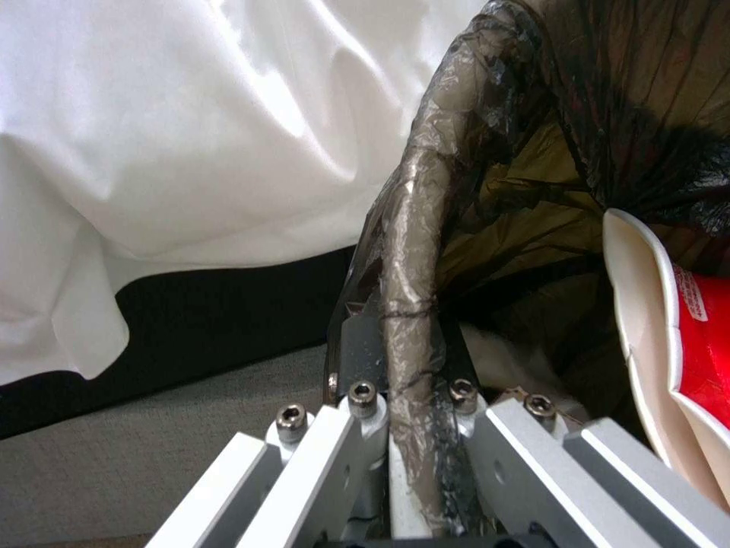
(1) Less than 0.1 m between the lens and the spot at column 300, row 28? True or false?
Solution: False
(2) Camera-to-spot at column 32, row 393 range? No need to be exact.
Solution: ~0.37 m
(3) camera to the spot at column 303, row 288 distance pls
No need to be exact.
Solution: ~0.34 m
